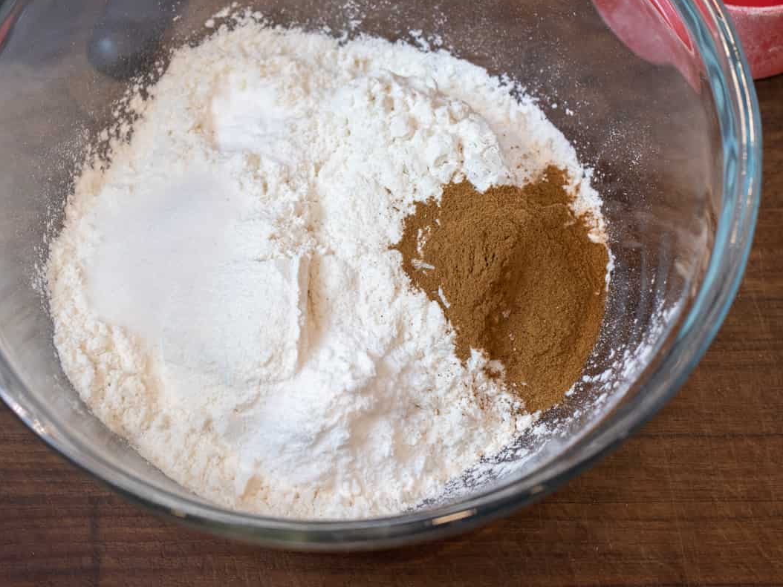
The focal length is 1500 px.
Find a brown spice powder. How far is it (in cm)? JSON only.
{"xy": [512, 279], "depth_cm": 45.5}
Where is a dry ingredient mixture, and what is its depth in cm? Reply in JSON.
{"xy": [316, 274], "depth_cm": 46.1}
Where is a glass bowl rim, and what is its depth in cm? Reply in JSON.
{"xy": [584, 449], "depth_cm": 41.3}
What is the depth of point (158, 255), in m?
0.467
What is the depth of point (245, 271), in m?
0.456
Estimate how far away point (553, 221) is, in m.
0.467
